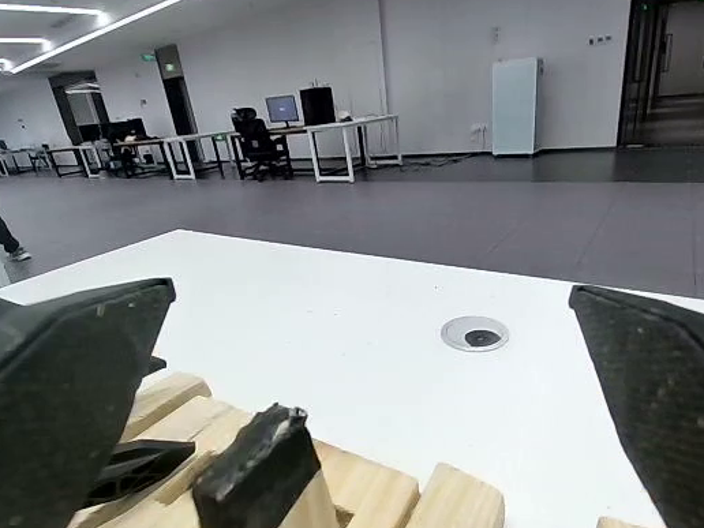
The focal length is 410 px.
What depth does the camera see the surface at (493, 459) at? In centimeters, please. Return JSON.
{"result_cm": 23.3}

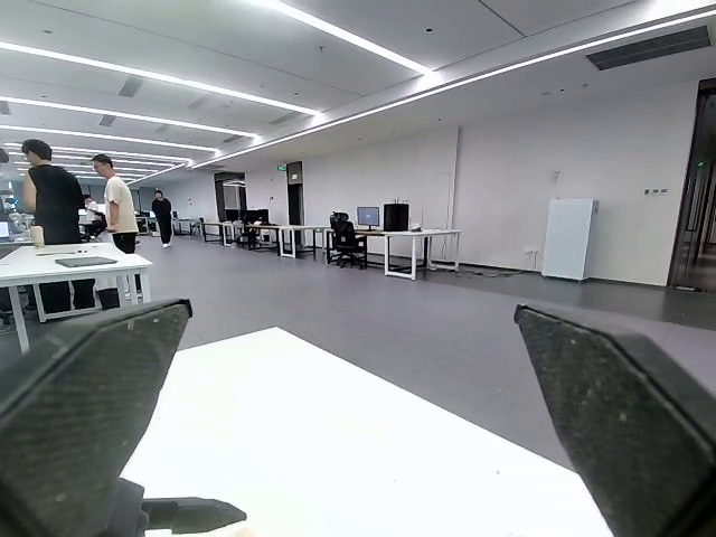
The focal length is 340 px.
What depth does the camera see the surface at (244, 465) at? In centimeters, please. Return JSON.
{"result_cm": 39.0}

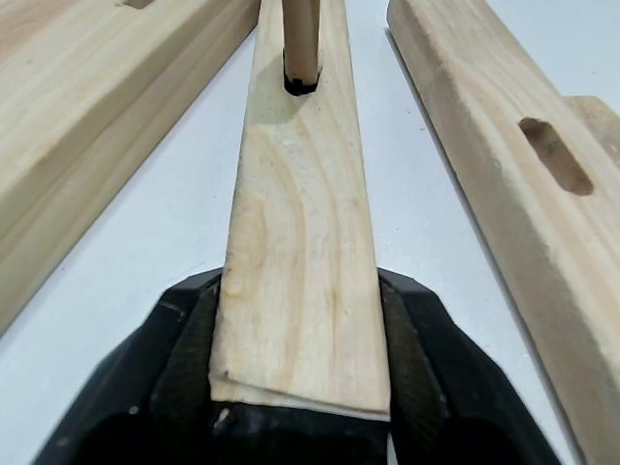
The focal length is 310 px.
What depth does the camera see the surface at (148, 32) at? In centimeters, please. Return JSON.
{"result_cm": 13.4}

